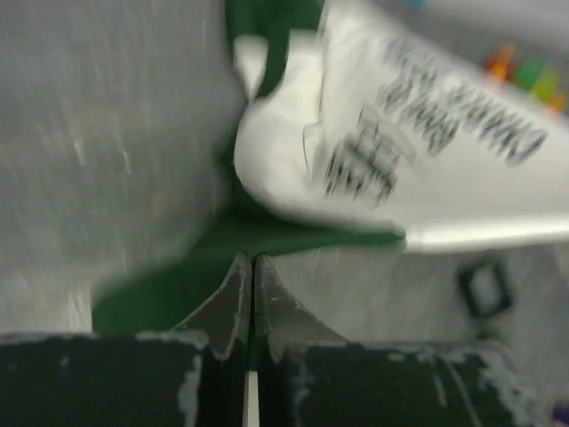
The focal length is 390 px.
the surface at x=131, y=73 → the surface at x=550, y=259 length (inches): 26
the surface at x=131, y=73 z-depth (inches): 17
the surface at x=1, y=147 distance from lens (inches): 14
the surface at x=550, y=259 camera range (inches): 24
